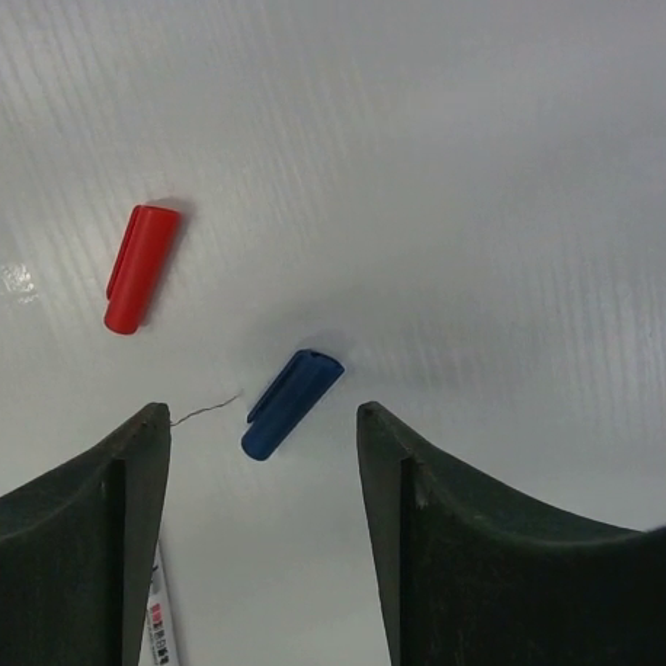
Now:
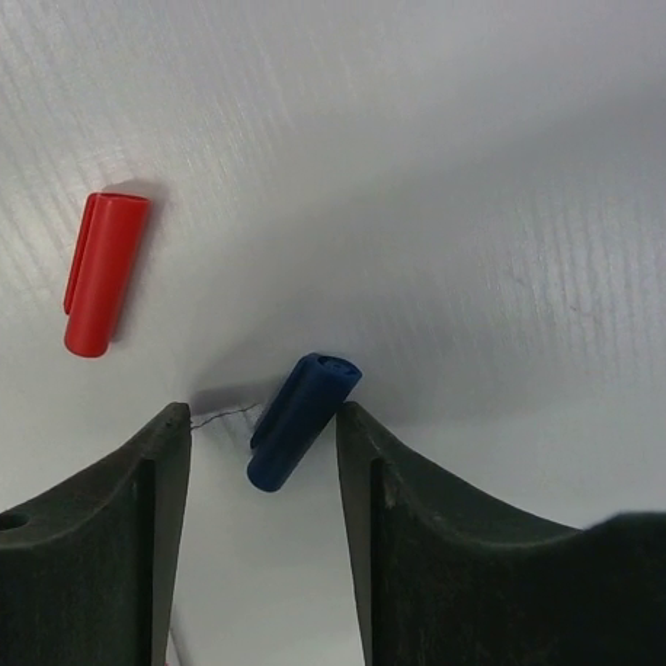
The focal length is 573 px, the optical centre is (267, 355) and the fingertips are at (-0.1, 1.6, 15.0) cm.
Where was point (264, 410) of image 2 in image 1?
[260, 393]
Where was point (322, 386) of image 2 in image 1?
[311, 375]
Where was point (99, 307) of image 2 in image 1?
[134, 295]
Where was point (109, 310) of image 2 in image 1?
[142, 298]
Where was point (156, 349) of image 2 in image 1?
[177, 333]
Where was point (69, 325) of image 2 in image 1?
[109, 308]
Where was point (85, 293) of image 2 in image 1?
[123, 283]
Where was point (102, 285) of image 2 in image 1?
[138, 277]
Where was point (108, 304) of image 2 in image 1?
[141, 294]
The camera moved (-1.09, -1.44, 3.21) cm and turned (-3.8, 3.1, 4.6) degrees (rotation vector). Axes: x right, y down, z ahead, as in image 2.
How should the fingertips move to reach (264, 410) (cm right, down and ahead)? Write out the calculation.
In image 1: (260, 393)
Lens distortion: small
Corrected for the turn = (260, 393) rotated by (3.8, -3.1, -4.6) degrees = (231, 357)
Shift in y = 357 - 410 = -53 px
Pixels from centre = 357 - 355 = 2 px
Depth = (focal length * move down - pixels from centre * move ahead) / shift = (573 * (-1.44) - 2 * 3.21) / (-53) = (-825.12 - 6.42) / (-53) = -831.54 / (-53) = 15.7 cm
Right of the camera = (x - centre x) * depth / focal length = (264 - 267) * 15.7 / 573 = -0.1 cm
Down from the camera = (y - centre y) * depth / focal length = (410 - 355) * 15.7 / 573 = 1.5 cm
Offset = (right, down, depth) - fingertips = (-0.1, 1.5, 15.7) - (-0.1, 1.6, 15.0) = (0.0, -0.1, 0.7) cm
Between the fingers? maybe
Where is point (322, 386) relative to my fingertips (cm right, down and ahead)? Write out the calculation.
In image 1: (311, 375)
Lens distortion: small
Corrected for the turn = (311, 375) rotated by (3.8, -3.1, -4.6) degrees = (280, 335)
Shift in y = 335 - 386 = -51 px
Pixels from centre = 335 - 355 = -20 px
Depth = (focal length * move down - pixels from centre * move ahead) / shift = (573 * (-1.44) - (-20) * 3.21) / (-51) = (-825.12 - (-64.2)) / (-51) = -760.92 / (-51) = 14.9 cm
Right of the camera = (x - centre x) * depth / focal length = (322 - 267) * 14.9 / 573 = 1.4 cm
Down from the camera = (y - centre y) * depth / focal length = (386 - 355) * 14.9 / 573 = 0.8 cm
Offset = (right, down, depth) - fingertips = (1.4, 0.8, 14.9) - (-0.1, 1.6, 15.0) = (1.5, -0.8, -0.1) cm
Between the fingers? maybe
